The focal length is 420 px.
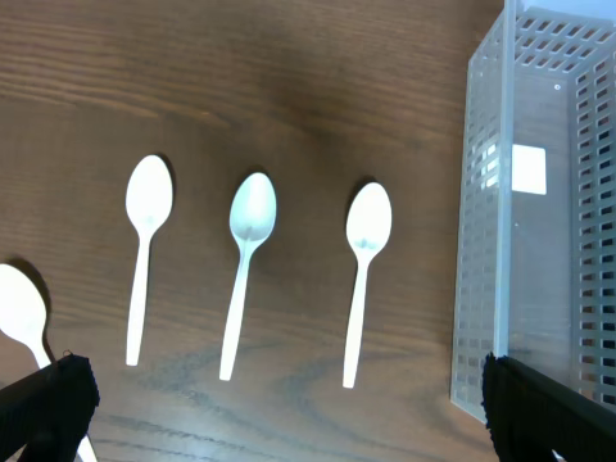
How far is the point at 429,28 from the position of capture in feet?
1.353

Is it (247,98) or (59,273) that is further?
(247,98)

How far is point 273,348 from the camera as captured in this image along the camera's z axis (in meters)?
0.334

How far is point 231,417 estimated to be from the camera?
0.320 m

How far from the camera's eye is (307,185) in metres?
0.365

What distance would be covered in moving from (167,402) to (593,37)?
0.464m

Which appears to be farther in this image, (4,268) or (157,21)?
(157,21)

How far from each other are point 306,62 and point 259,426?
1.046 feet

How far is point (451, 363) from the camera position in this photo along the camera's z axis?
1.147 ft

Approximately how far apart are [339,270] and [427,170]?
123mm

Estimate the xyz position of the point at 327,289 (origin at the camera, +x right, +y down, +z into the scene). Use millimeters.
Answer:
(16, 49, 349)

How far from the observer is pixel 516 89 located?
1.337 ft

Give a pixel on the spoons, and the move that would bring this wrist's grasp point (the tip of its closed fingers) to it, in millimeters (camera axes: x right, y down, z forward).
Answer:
[253, 211], offset (-39, -50, 246)

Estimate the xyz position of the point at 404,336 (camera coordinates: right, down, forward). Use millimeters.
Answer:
(80, 87, 349)

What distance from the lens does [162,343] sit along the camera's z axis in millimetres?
324

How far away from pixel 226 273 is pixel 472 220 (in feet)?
0.676

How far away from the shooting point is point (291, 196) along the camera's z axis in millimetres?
361

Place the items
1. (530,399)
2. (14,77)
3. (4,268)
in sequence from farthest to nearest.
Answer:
(14,77), (4,268), (530,399)
